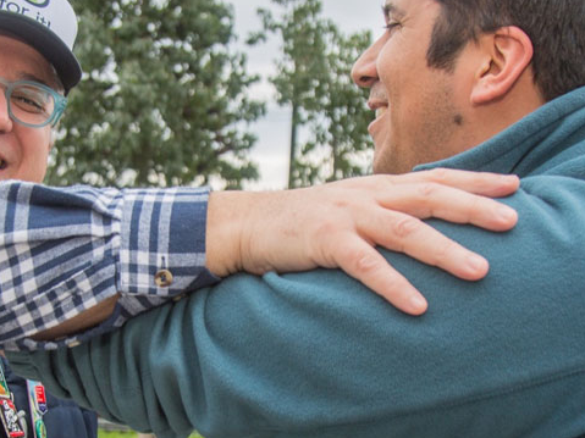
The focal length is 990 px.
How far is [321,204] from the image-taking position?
3.95 ft

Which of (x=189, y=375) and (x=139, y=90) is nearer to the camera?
(x=189, y=375)

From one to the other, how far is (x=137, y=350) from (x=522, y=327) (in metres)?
0.46

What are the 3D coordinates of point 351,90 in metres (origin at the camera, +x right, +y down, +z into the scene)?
(1.13, -2.49, 19.68)

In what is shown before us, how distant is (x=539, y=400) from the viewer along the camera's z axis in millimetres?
1112

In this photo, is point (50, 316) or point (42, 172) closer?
point (50, 316)

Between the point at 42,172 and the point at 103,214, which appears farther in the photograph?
the point at 42,172

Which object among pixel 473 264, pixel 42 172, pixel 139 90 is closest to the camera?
pixel 473 264

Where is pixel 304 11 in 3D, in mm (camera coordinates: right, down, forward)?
(224, -4022, 19642)

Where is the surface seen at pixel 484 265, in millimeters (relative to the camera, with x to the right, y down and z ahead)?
(210, 52, 1101)

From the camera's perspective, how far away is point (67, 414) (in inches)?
80.9

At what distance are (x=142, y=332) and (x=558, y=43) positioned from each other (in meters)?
0.76

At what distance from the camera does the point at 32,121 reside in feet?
7.48

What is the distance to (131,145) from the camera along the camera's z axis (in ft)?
48.7

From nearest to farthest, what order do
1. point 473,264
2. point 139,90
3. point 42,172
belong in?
point 473,264, point 42,172, point 139,90

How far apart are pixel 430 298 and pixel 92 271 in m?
0.39

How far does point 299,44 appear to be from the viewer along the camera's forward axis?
19963mm

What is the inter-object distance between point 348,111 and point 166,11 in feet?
18.6

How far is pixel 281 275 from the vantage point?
3.89ft

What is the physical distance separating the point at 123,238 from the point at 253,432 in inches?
11.1

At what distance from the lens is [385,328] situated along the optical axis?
3.62ft

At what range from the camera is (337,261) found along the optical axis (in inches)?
45.3

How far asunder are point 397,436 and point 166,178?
1485 centimetres
